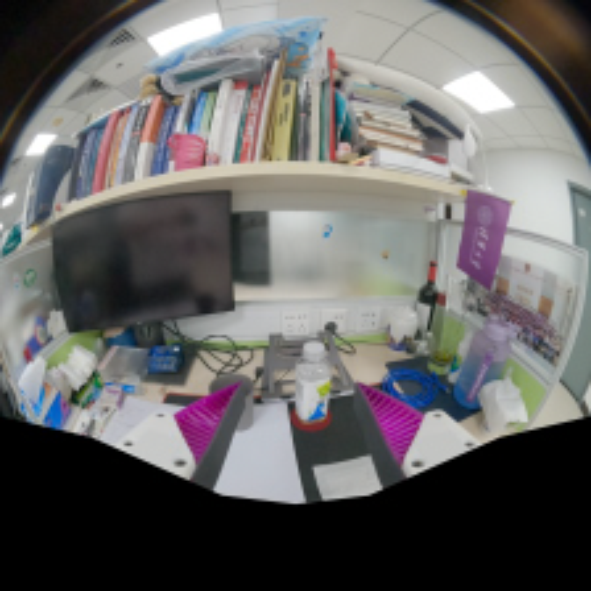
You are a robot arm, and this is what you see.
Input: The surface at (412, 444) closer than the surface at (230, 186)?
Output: yes
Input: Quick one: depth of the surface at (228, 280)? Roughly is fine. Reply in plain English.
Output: About 59 cm.
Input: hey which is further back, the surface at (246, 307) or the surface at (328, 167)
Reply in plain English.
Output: The surface at (246, 307), it's more distant.
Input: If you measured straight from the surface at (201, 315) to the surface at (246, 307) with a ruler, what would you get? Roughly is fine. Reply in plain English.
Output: Looks like 14 cm.
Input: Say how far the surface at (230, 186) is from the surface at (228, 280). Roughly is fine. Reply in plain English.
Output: About 24 cm, straight-line.
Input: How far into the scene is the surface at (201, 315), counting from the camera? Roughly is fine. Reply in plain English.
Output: Close to 58 cm.
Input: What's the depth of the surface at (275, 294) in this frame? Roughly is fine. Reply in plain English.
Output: Somewhere near 69 cm.
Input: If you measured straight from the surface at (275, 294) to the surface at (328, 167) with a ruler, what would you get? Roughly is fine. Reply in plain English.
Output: 42 cm
